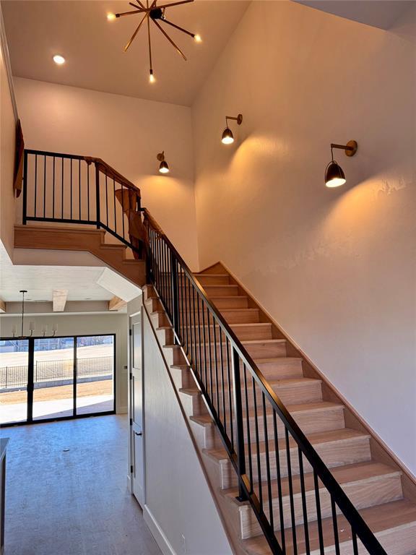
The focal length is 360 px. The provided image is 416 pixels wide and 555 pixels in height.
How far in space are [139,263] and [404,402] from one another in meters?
2.95

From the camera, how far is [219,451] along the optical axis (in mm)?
2396

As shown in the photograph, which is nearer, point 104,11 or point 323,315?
point 323,315

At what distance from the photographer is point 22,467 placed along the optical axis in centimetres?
591

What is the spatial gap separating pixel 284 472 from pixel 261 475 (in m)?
0.19

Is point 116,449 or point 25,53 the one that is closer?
point 25,53

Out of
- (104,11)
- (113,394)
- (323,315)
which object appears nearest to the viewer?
(323,315)

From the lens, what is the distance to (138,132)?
20.9 ft

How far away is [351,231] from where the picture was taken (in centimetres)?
287

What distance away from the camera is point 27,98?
5.75 meters

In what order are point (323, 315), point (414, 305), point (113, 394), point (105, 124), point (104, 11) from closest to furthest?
point (414, 305), point (323, 315), point (104, 11), point (105, 124), point (113, 394)

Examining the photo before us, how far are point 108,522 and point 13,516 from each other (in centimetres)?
122

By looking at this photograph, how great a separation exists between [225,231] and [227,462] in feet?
11.7

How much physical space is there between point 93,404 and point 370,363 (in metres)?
8.93

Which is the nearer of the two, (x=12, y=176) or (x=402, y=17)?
(x=402, y=17)

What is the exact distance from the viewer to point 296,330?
3.55m

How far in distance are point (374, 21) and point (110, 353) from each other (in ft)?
31.6

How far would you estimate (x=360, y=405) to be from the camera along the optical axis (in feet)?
9.04

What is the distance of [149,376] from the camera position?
3945mm

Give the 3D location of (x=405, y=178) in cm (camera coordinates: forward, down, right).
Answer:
(239, -66, 133)

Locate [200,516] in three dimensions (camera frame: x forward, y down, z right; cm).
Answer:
(248, 166, -5)

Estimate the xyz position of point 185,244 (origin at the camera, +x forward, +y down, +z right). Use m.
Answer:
(6.34, -0.58, -0.39)

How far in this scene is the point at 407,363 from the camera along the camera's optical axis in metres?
2.38
